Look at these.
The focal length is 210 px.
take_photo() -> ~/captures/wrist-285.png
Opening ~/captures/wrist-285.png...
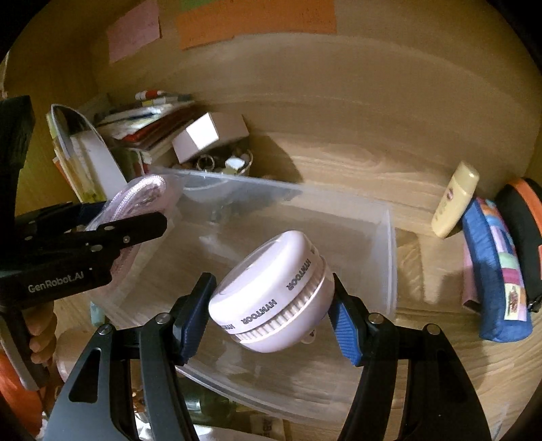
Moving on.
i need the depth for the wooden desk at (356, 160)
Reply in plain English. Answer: From where the picture was taken, the wooden desk at (356, 160) is about 24.2 cm away.
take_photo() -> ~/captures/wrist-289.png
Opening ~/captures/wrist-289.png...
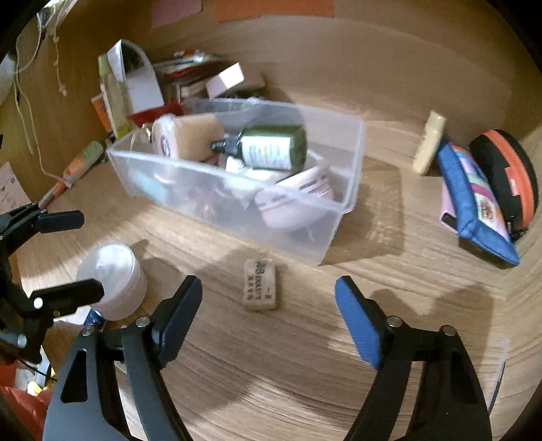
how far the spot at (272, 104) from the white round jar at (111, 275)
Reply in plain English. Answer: In the real scene, the spot at (272, 104) and the white round jar at (111, 275) are separated by 25.1 cm, point to point.
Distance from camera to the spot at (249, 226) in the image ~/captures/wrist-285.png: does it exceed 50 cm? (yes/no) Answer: No.
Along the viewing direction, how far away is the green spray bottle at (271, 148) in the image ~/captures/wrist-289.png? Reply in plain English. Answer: The distance between the lens and the green spray bottle at (271, 148) in the image ~/captures/wrist-289.png is 16.0 cm.
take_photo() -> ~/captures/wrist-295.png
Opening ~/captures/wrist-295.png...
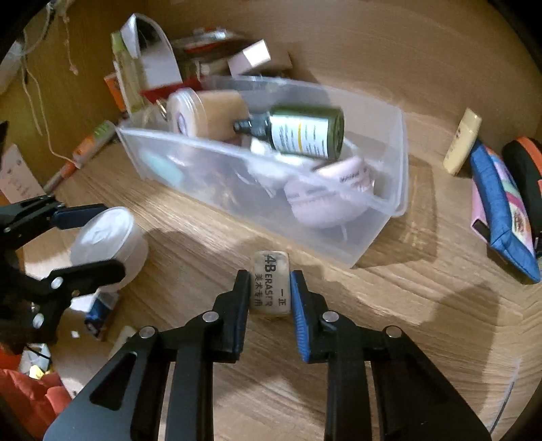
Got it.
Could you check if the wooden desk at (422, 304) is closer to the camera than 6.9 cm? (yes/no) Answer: No.
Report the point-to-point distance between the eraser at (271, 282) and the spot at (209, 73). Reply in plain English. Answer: distance from the eraser at (271, 282) to the spot at (209, 73) is roughly 29.5 cm
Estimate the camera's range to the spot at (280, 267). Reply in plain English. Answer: In camera coordinates, the spot at (280, 267) has a depth of 12.3 cm.
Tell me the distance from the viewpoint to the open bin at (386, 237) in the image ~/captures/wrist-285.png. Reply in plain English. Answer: From the lens, the open bin at (386, 237) in the image ~/captures/wrist-285.png is about 13.5 cm away.
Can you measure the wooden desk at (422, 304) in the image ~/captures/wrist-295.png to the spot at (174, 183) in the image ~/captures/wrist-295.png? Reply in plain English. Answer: The actual distance between the wooden desk at (422, 304) in the image ~/captures/wrist-295.png and the spot at (174, 183) in the image ~/captures/wrist-295.png is close to 24.8 cm.
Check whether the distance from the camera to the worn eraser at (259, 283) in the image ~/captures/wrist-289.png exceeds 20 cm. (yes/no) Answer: No.
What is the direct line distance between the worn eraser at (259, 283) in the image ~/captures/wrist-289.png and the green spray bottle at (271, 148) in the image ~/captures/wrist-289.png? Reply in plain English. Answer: The real-world distance between the worn eraser at (259, 283) in the image ~/captures/wrist-289.png and the green spray bottle at (271, 148) in the image ~/captures/wrist-289.png is approximately 10.5 cm.
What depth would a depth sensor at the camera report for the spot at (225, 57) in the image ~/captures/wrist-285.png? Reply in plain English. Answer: The spot at (225, 57) in the image ~/captures/wrist-285.png has a depth from the camera of 19.5 cm.
